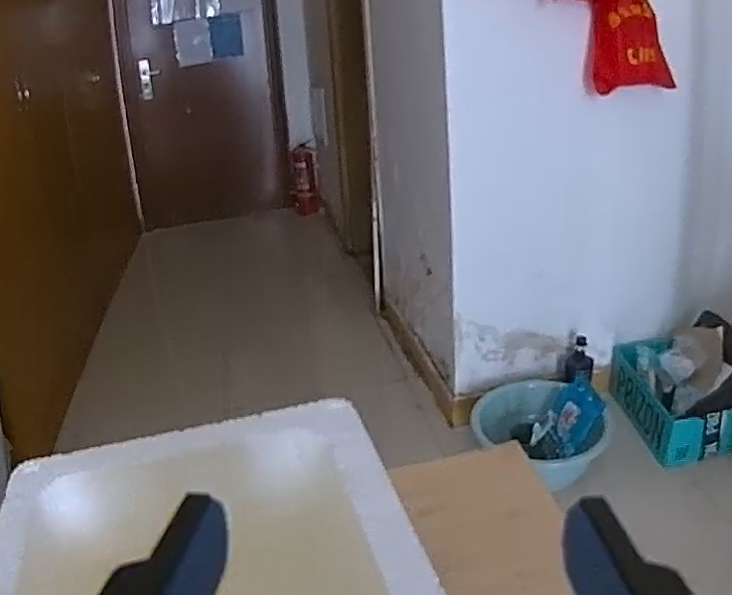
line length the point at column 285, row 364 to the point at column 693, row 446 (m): 1.4
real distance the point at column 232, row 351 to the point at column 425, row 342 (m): 0.8
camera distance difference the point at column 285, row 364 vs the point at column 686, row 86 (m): 0.7
